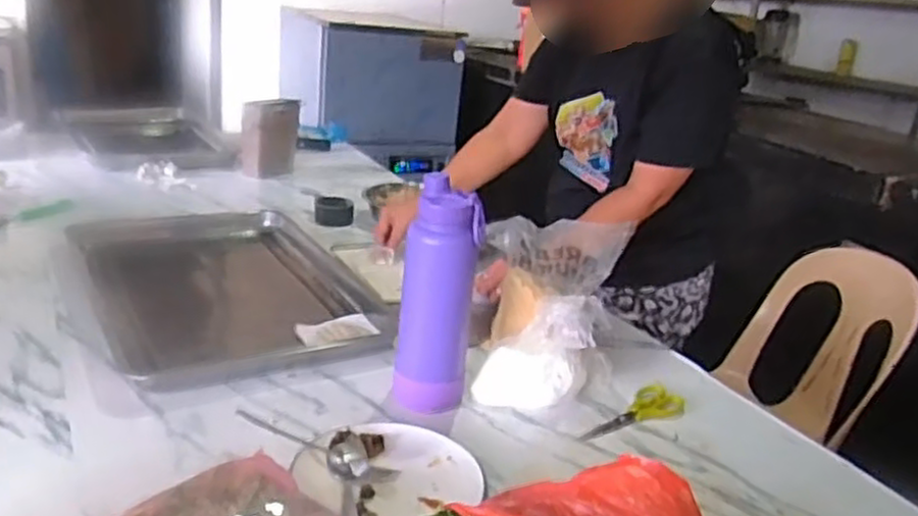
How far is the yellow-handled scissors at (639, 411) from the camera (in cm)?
100.9
